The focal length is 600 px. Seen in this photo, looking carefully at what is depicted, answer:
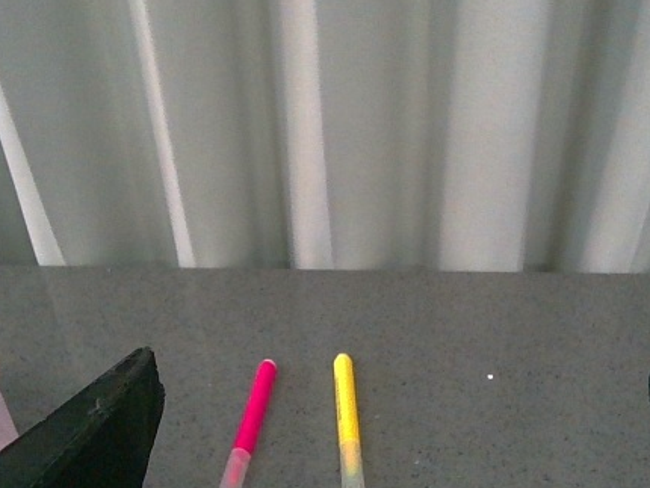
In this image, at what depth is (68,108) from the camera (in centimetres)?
61.9

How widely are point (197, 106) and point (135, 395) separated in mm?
542

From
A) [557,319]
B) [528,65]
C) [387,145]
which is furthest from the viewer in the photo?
[387,145]

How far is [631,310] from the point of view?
0.579m

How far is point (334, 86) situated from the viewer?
0.562 meters

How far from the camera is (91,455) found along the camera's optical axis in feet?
0.261

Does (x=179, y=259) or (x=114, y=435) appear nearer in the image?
(x=114, y=435)

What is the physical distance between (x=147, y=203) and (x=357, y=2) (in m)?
0.336

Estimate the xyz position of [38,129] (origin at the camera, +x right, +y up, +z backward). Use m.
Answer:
(-0.287, 0.116, -0.611)

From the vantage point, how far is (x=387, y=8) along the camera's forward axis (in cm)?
54.1

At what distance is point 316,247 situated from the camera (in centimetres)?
66.5

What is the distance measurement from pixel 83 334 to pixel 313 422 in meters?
0.255

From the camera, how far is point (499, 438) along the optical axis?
0.448 m

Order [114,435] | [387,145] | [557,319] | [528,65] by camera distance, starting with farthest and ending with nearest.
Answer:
[387,145], [557,319], [528,65], [114,435]

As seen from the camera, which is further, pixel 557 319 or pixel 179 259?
pixel 179 259

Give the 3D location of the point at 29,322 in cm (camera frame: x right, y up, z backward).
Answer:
(-29.3, -7.8, -60.6)

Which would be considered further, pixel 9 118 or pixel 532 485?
pixel 9 118

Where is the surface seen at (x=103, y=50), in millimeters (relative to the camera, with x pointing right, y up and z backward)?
(-224, 196, -613)

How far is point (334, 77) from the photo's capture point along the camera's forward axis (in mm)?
557

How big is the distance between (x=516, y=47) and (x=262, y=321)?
1.138 ft

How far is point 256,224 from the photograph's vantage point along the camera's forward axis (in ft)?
2.286

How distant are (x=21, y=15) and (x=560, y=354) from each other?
0.576 metres

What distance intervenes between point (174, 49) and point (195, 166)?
0.402ft
